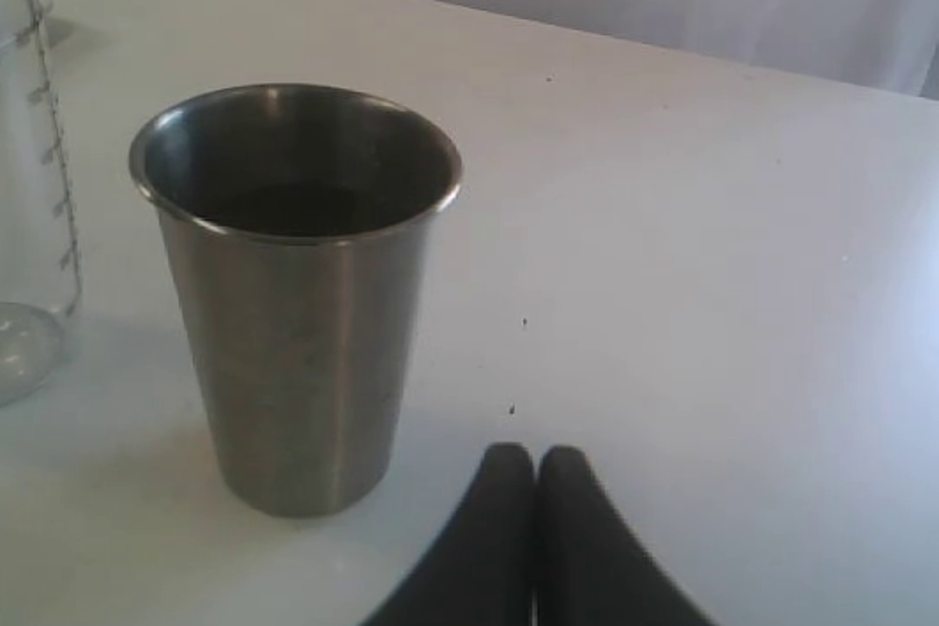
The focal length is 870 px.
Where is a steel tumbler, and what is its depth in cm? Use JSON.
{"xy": [301, 287], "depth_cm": 22.2}
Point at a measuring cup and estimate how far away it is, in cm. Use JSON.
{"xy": [7, 181], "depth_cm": 27.9}
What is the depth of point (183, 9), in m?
0.637
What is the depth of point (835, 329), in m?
0.424
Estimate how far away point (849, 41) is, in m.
0.703
